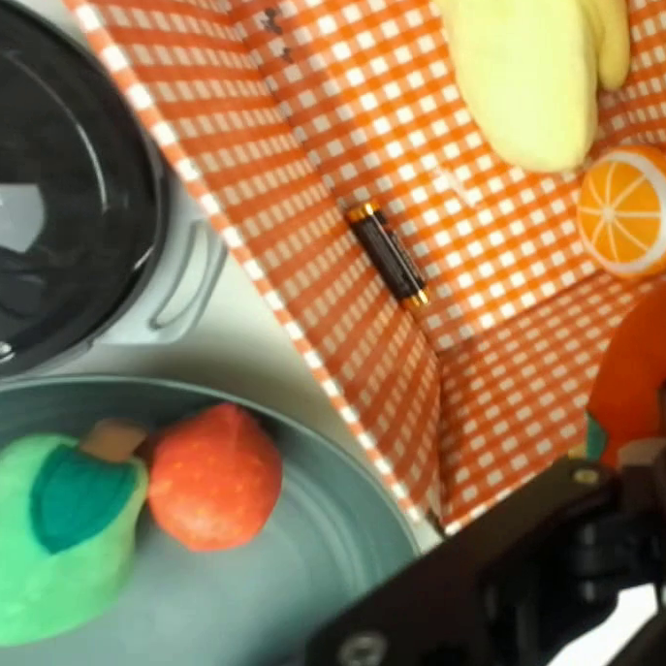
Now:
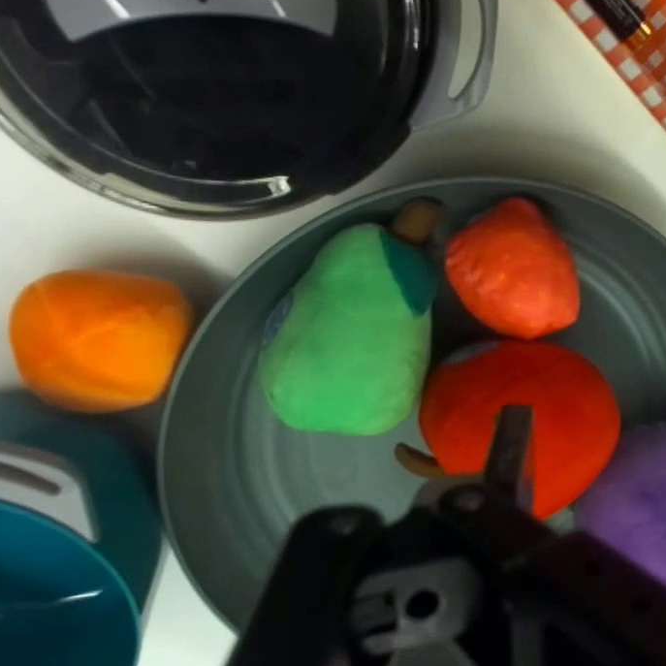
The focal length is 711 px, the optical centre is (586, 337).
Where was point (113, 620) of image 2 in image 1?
out of view
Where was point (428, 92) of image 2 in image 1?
[128, 315]
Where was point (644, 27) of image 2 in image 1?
[421, 295]
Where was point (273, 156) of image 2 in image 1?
out of view
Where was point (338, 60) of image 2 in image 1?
[27, 270]
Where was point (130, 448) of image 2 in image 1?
out of view
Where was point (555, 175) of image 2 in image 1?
[310, 393]
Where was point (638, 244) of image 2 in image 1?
[357, 484]
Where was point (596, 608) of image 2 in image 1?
on the gripper
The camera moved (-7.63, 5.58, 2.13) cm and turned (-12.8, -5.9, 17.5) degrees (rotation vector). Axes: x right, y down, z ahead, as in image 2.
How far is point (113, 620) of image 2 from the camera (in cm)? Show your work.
Same point in image 1: out of view, so can't triangulate
Depth by eye ≈ 29.6 cm
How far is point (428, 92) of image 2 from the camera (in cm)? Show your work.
Same point in image 1: (128, 315)
Lens distortion: small
Corrected for the turn = (128, 315) rotated by (12.8, 5.9, -17.5) degrees = (211, 284)
Shift in x = 211 - 428 = -217 px
Pixels from centre = 211 - 586 = -375 px
Depth = (focal length · move right - pixels from centre · move ahead) / shift = (711 · (-7.63) - (-375) · 2.13) / (-217) = (-5424.93 - (-798.75)) / (-217) = -4626.18 / (-217) = 21.3 cm
